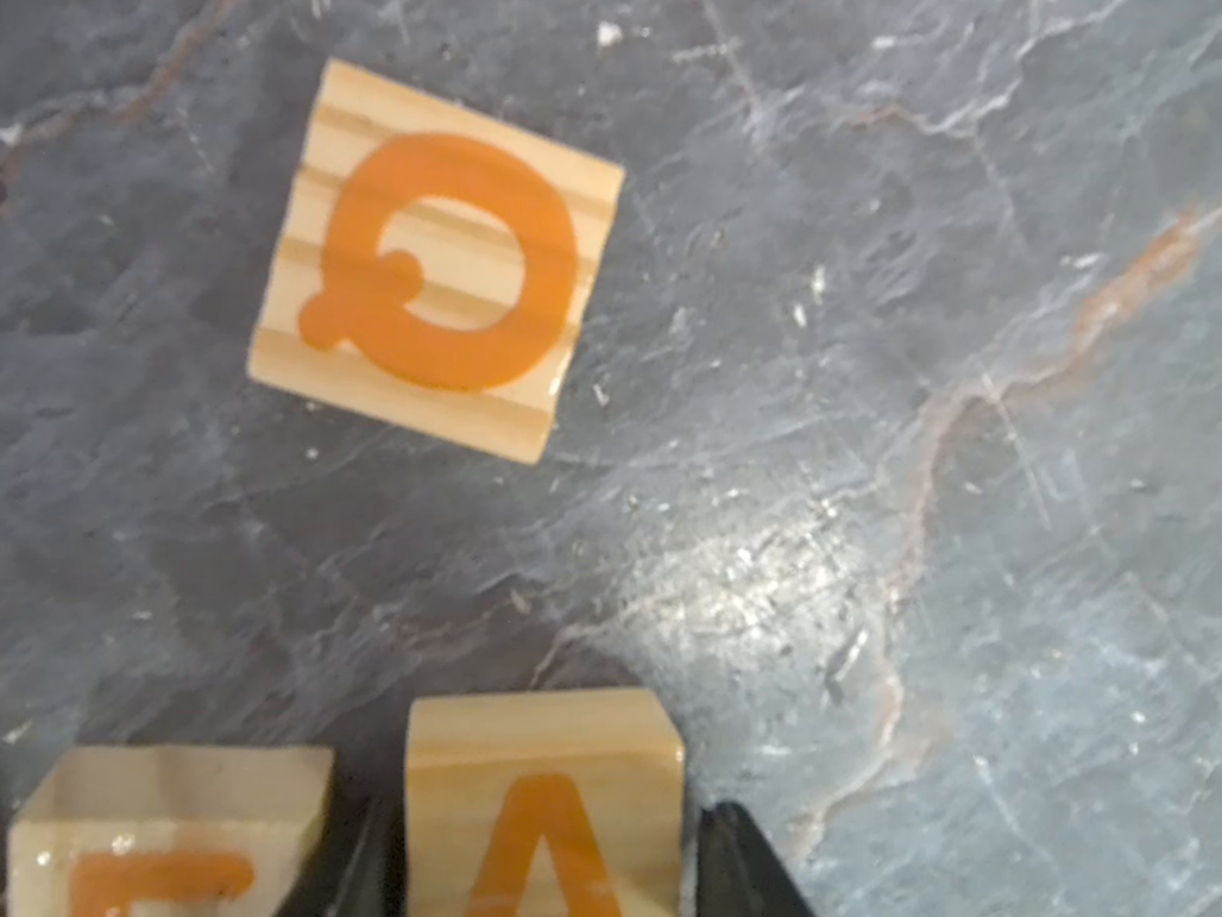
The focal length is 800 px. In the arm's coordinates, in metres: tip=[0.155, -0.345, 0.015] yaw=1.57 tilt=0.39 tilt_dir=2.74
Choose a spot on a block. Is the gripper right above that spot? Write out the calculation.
Block: at (542, 880)
Going straight down, the gripper lands at: (540, 849)
Error right in the picture: about -0.001 m
Error up in the picture: about 0.003 m
Picture right, in the arm's axes = (cos(yaw), sin(yaw)) = (cos(1.57), sin(1.57)) = (0.001, 1.000)
Picture up, in the arm's axes = (-sin(yaw), cos(yaw)) = (-1.000, 0.001)
Move = error right * picture right + error up * picture up = -0.001 * (0.001, 1.000) + 0.003 * (-1.000, 0.001) = (-0.003, -0.001) m
New position = tip + move = (0.155, -0.345) + (-0.003, -0.001) = (0.152, -0.346) m
Distance to move = sqrt((-0.003)^2 + (-0.001)^2) = 0.003 m
Lined up (within 0.02 m)? 0.003 < 0.02, so yes
